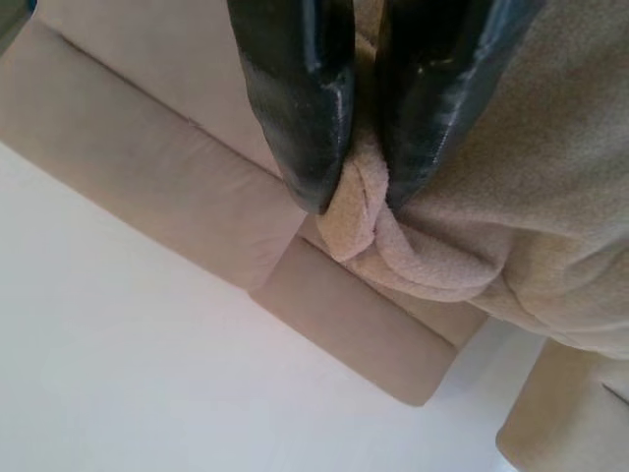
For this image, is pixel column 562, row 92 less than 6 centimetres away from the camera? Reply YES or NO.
NO

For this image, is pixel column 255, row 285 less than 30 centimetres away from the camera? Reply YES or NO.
NO

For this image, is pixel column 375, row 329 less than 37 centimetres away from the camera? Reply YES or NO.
NO

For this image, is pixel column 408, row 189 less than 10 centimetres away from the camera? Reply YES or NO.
YES

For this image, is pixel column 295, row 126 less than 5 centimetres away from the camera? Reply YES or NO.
NO

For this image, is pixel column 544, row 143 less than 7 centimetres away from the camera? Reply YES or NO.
NO

